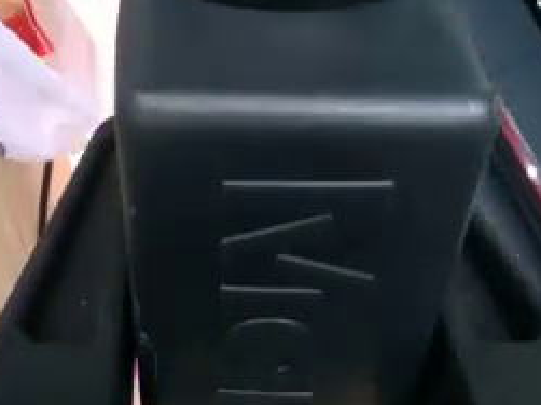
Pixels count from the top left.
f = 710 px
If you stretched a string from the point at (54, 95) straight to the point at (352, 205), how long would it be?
167 mm.
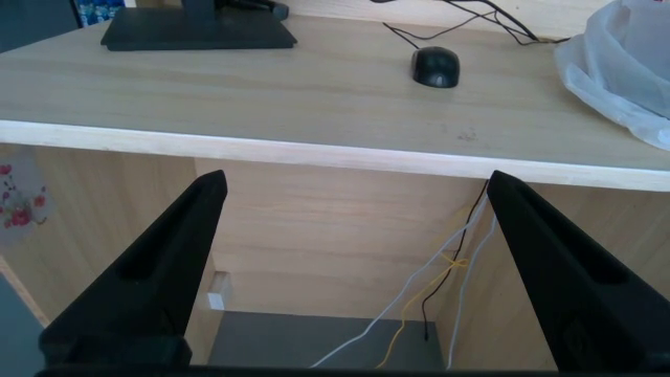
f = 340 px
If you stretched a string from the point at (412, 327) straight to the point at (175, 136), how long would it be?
1072 mm.
